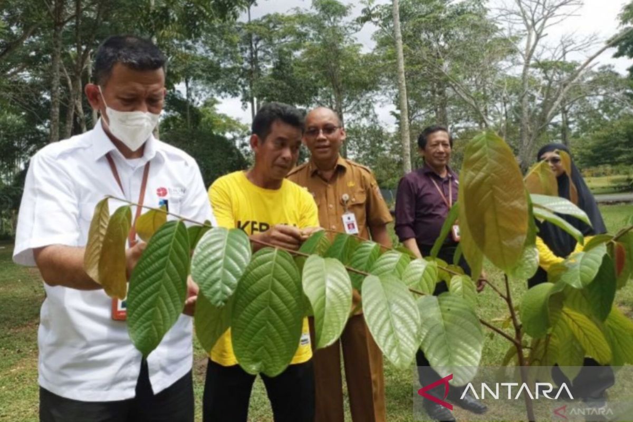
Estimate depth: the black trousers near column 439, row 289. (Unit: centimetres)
It's about 349.4cm away.
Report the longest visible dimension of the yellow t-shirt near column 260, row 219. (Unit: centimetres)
I'd say 75.1cm.
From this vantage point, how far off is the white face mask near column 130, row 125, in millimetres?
Estimated at 2058mm.
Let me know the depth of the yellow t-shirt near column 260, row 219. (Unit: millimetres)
2742mm or so.
